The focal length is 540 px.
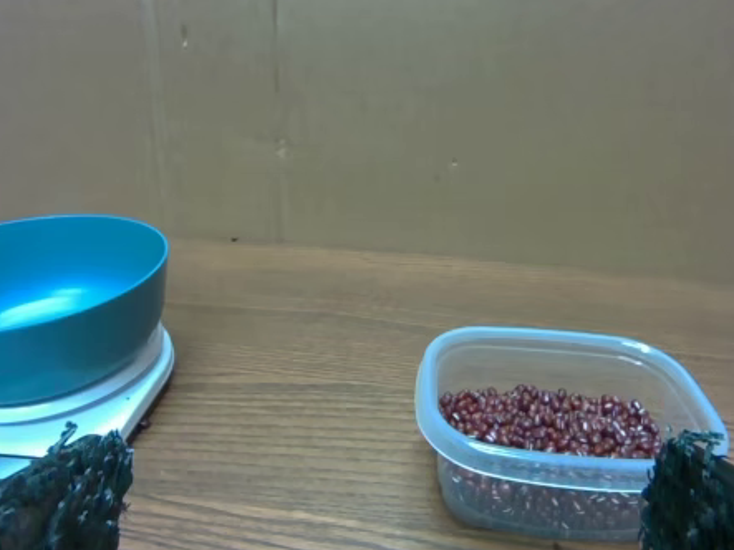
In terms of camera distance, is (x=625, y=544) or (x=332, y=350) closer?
(x=625, y=544)

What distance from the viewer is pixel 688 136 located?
531 millimetres

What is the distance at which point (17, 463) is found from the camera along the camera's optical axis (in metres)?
0.309

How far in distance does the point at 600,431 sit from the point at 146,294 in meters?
0.287

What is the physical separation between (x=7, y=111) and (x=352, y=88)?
39.8 cm

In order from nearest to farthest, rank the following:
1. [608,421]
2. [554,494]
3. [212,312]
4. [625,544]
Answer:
[554,494], [625,544], [608,421], [212,312]

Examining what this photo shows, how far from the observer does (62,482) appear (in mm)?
80

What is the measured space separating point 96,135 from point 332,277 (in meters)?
0.319

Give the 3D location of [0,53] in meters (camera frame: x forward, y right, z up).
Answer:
(0.596, -0.396, 0.240)

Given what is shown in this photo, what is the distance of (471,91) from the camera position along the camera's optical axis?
1.785ft

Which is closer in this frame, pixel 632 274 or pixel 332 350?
pixel 332 350

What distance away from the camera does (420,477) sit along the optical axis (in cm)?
32.9

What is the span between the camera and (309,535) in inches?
11.51

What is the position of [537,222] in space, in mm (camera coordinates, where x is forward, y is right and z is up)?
(594, 192, 59)

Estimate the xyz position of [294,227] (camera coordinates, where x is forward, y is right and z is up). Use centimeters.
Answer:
(63.9, -8.5, 5.6)

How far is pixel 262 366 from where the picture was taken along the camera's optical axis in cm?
42.8

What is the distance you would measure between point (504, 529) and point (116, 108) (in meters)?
0.572

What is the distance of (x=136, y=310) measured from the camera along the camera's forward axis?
1.092 feet

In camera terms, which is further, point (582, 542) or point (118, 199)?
point (118, 199)

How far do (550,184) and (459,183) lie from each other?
0.324ft

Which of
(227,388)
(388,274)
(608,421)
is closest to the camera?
(608,421)

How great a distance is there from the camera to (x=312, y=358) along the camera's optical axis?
1.439ft

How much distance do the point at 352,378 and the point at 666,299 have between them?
353 millimetres
